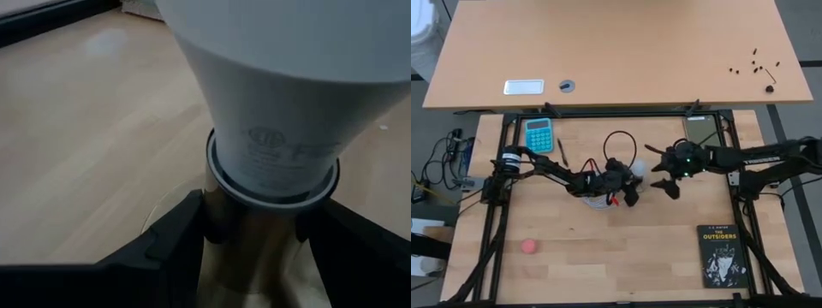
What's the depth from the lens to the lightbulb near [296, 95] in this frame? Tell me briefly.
0.041 metres.
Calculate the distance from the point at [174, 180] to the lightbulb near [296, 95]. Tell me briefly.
Best guess: 0.134 metres.
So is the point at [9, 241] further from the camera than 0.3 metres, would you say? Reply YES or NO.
NO
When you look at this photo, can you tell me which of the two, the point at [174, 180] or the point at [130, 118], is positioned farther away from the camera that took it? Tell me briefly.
I'd go with the point at [130, 118].
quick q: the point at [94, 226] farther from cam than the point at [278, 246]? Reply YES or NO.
YES
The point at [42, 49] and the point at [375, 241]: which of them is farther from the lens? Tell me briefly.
Probably the point at [42, 49].
